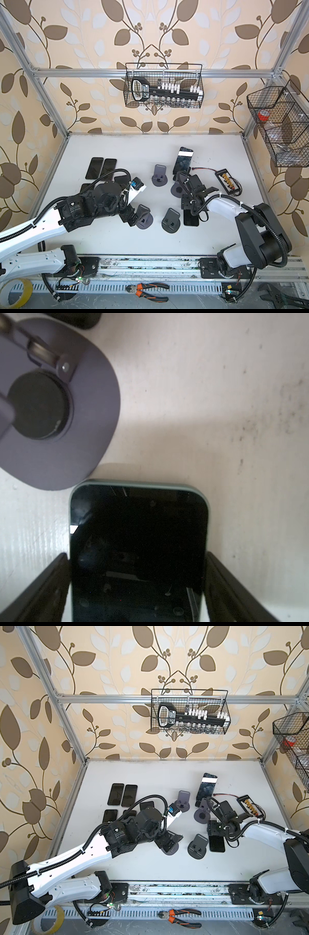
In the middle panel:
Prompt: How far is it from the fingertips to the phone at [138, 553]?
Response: 0.5 cm.

